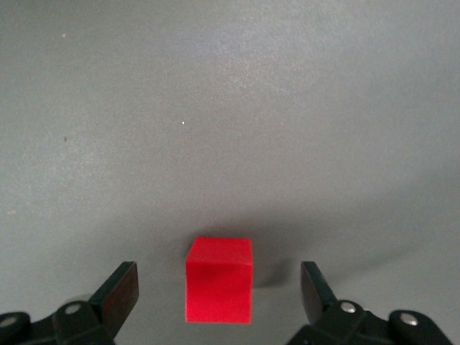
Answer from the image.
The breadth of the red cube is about 3 cm.
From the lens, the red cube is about 14 cm away.
